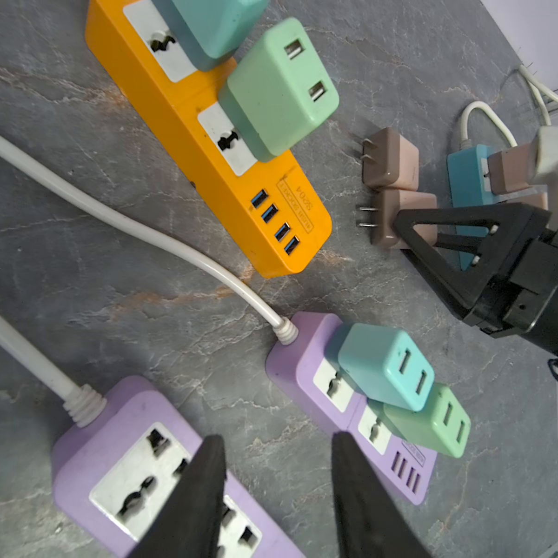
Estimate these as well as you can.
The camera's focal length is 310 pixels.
**If the photo were cut vertically halfway between the blue socket strip at (467, 177) and the purple strip at (110, 464), would the blue socket strip at (467, 177) be on the right or left piece?**
Right

**Once the image is turned upside down by a half-turn rotation, is the blue socket strip at (467, 177) on the left or right of the purple strip at (110, 464)?**
Left

